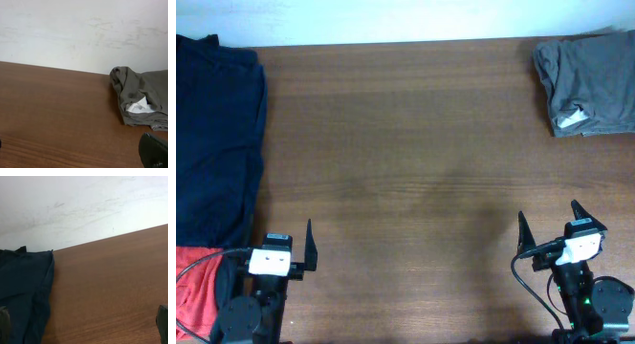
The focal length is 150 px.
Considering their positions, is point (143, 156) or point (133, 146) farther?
point (133, 146)

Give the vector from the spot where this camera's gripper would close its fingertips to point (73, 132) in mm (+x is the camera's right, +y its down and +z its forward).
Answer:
(-13, 73, 240)

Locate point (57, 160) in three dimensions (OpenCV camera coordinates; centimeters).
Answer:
(-4.9, 13.8, 27.0)

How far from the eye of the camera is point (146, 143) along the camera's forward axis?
9.2 centimetres

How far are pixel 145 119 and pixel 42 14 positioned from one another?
480mm

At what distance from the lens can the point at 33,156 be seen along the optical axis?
0.270m

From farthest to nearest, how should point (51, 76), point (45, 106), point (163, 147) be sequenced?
1. point (51, 76)
2. point (45, 106)
3. point (163, 147)

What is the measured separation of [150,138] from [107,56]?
53.1 cm

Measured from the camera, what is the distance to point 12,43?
599 mm

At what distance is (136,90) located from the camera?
41.2cm

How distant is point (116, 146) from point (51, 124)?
149 mm

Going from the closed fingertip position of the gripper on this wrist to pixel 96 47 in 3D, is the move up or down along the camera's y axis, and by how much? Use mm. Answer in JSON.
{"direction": "up", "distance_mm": 173}

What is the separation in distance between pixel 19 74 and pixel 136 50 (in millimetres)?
445

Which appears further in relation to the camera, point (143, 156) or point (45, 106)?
point (45, 106)

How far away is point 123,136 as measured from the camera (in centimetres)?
34.5

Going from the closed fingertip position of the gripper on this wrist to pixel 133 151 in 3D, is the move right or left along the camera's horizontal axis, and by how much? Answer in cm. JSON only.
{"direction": "right", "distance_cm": 10.8}

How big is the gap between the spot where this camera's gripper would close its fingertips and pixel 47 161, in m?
0.209

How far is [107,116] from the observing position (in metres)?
0.401

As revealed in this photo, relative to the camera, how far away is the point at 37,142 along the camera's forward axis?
298mm

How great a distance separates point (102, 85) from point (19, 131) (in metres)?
0.326

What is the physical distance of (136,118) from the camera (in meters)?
0.363

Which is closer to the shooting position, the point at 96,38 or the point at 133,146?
the point at 133,146

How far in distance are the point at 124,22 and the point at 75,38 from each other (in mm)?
181

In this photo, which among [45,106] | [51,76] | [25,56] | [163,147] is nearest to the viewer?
[163,147]

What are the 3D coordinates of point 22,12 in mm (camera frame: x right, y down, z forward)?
(-229, -267, 541)

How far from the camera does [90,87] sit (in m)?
0.523

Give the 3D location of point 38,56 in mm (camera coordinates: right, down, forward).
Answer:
(-189, -116, 617)
